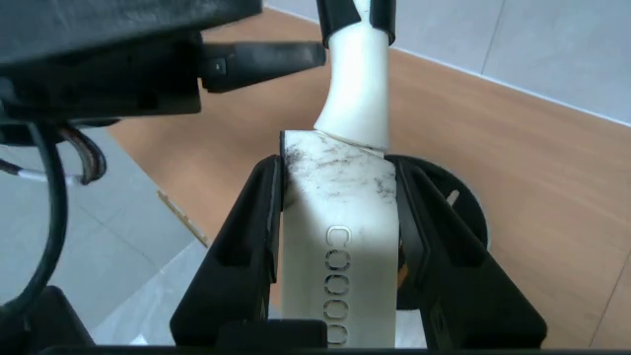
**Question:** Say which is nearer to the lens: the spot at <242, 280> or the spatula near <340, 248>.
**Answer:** spot at <242, 280>

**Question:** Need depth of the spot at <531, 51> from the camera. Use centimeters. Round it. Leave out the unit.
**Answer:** 58

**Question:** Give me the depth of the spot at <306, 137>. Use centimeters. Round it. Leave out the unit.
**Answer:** 13

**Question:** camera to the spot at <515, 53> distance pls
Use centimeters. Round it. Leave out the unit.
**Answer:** 60

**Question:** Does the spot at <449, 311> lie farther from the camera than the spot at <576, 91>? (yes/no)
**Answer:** No

